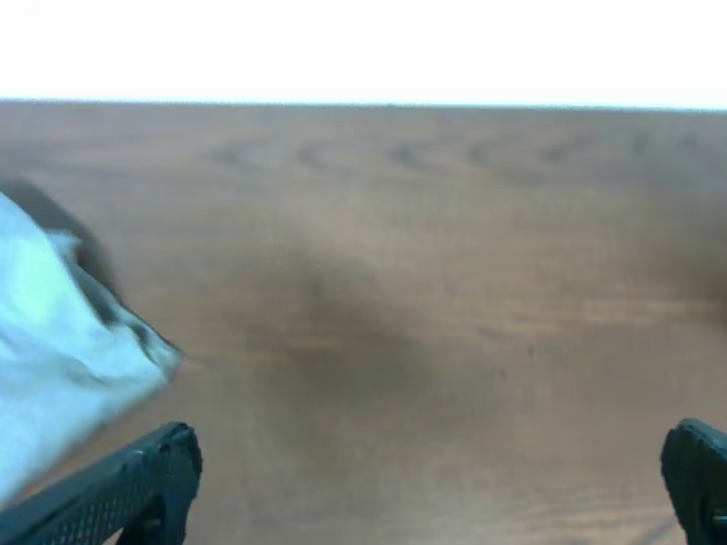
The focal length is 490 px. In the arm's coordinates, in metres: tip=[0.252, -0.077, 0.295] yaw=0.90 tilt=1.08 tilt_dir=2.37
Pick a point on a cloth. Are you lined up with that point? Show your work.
Cloth: at (55, 358)
Where the gripper would land if lowered straight down: below the image
Error right in the image ~ -0.226 m
Error up in the image ~ 0.123 m
Image right, in the arm's axes = (cos(yaw), sin(yaw)) = (cos(0.90), sin(0.90)) = (0.622, 0.783)
Image up, in the arm's axes = (-sin(yaw), cos(yaw)) = (-0.783, 0.622)
Move = error right * image right + error up * image up = -0.226 * (0.622, 0.783) + 0.123 * (-0.783, 0.622) = (-0.237, -0.100) m
New position = tip + move = (0.252, -0.077) + (-0.237, -0.100) = (0.015, -0.177) m
Distance to move = sqrt((-0.237)**2 + (-0.100)**2) = 0.257 m
Lined up (within 0.02 m)? 0.257 >= 0.02, so no
